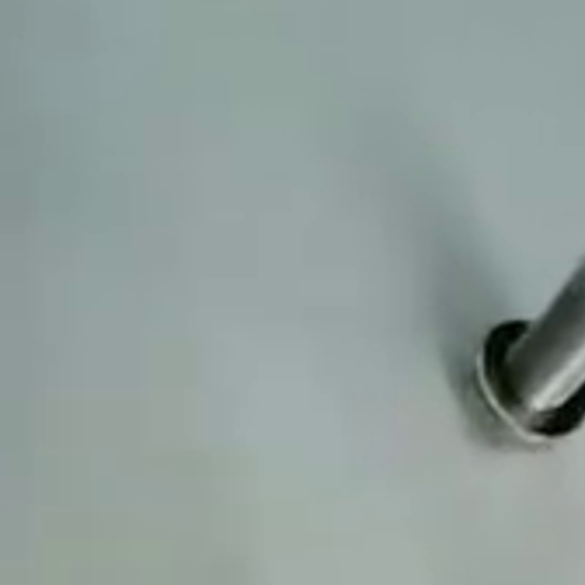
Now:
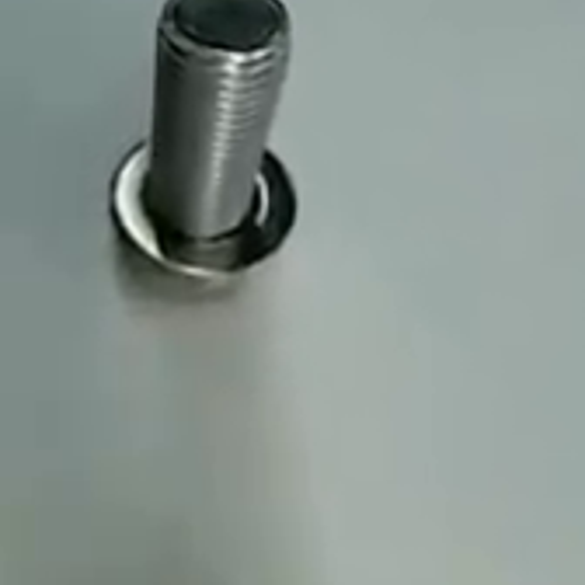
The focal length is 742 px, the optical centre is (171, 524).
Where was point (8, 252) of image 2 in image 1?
[384, 411]
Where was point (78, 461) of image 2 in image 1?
[461, 574]
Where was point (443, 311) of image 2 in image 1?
out of view
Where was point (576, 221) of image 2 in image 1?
out of view
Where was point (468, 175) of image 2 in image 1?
out of view
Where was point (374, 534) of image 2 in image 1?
out of view
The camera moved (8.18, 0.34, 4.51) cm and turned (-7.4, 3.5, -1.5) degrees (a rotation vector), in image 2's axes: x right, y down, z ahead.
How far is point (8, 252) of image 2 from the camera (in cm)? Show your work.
Match in image 1: (384, 411)
Lens distortion: too large to triangulate
Depth ≈ 14.7 cm
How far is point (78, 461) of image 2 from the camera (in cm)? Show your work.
Match in image 1: (461, 574)
Lens distortion: too large to triangulate
Depth ≈ 14.1 cm
